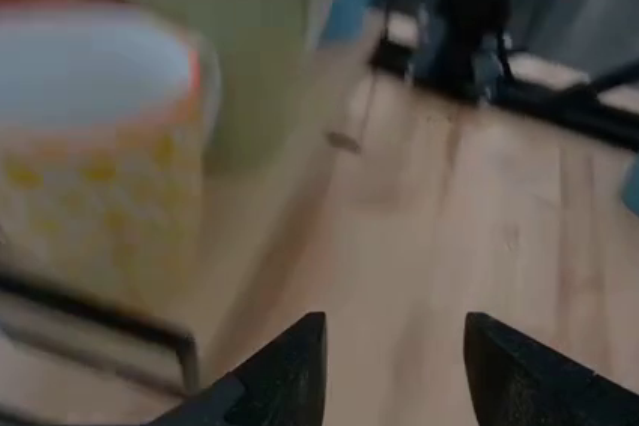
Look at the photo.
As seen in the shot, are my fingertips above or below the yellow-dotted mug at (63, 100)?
The fingertips appear below the yellow-dotted mug at (63, 100) in the shot.

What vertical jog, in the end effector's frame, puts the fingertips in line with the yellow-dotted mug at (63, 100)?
Should be 0.048 m up.

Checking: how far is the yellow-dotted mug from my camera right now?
About 0.190 m from the camera.

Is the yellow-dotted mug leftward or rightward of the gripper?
For the yellow-dotted mug, it's left.

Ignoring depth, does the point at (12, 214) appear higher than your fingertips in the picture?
Yes.

